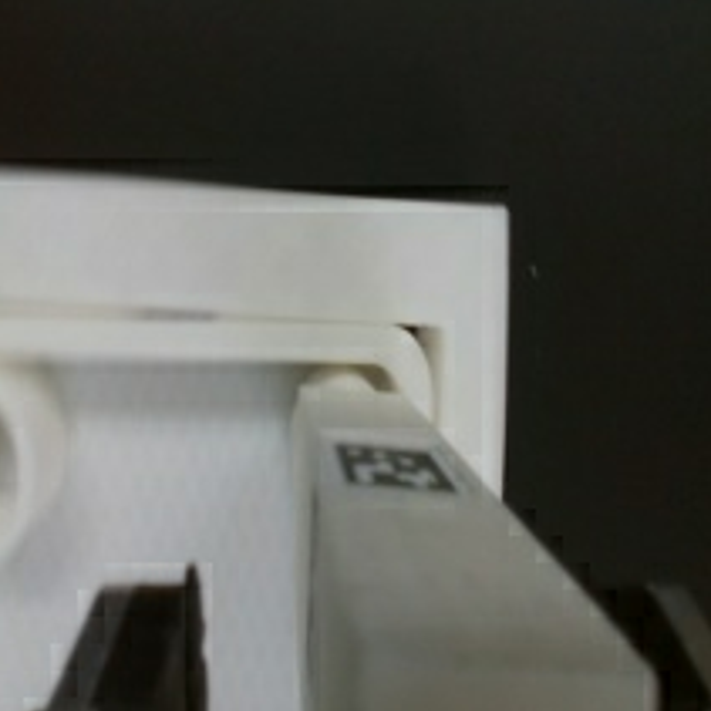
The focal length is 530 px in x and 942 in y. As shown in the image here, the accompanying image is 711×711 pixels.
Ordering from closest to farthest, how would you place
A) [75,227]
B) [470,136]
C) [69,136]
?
1. [75,227]
2. [69,136]
3. [470,136]

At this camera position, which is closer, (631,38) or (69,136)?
(69,136)

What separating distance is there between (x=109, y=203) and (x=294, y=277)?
5.0 centimetres

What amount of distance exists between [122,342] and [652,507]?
0.188 m

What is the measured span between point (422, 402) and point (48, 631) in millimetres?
124

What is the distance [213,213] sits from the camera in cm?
14.5

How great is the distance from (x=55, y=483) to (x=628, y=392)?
0.641 feet

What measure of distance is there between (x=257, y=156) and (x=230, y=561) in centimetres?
7.6

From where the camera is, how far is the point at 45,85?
0.528 feet

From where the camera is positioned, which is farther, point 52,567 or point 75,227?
point 52,567

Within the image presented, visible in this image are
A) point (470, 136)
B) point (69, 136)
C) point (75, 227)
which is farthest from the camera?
point (470, 136)

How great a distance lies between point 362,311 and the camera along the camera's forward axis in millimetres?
153

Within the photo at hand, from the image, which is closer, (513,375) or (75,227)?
(75,227)

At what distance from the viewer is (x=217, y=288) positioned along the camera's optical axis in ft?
0.480

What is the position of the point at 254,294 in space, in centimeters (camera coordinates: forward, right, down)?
(14.8, -2.8, -1.0)

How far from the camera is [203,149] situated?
0.170m

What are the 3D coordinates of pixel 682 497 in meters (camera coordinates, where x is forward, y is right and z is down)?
(0.205, 0.125, 0.030)

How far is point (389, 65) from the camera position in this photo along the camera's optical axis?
0.582 ft

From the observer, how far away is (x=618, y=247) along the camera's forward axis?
19.4cm

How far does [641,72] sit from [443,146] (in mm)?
75

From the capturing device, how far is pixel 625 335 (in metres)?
0.197

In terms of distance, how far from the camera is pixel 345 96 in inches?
6.92

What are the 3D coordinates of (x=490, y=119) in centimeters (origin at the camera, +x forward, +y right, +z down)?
(18.4, 4.7, -4.6)
